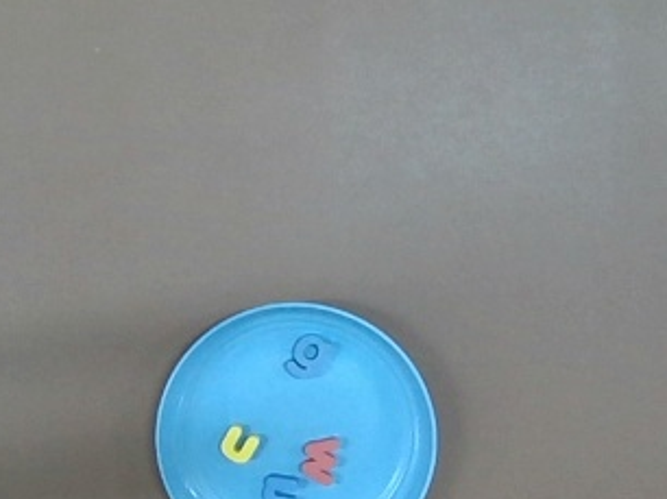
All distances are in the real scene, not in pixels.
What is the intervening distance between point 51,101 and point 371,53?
0.228 metres

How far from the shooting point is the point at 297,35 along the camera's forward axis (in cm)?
59.5

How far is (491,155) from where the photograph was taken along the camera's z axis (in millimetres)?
597

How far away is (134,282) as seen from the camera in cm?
60.4

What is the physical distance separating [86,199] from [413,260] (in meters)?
0.237

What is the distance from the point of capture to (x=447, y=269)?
602 millimetres

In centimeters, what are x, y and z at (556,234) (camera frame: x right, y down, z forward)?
(15.5, -1.0, 60.0)

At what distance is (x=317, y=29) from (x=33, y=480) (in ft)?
1.276

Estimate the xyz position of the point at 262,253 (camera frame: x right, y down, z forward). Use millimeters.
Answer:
(-51, 4, 602)

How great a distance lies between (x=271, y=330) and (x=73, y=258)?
15.3 centimetres

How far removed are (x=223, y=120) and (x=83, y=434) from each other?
0.252 meters

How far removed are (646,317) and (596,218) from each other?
0.257 feet

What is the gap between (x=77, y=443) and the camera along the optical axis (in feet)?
2.002

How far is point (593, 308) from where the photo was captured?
0.602 meters

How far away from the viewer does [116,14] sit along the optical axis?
1.952 ft

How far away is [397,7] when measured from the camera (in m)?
0.593

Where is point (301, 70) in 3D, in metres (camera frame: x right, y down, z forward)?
(-0.023, -0.123, 0.596)

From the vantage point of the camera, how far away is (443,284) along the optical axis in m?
0.602
